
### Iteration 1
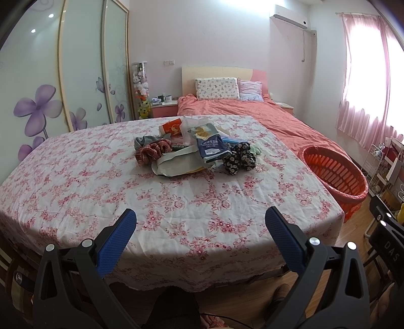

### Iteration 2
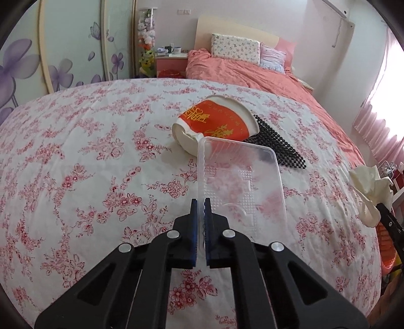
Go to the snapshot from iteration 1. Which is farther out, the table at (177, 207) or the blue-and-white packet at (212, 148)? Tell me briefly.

The blue-and-white packet is deeper.

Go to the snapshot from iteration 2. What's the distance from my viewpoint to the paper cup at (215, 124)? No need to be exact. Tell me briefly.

Somewhere near 0.17 m.

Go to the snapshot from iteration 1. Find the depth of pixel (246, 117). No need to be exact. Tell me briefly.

Its depth is about 0.64 m.

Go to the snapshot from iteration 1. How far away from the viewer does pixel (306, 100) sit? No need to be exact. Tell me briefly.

It's roughly 2.58 m from the lens.

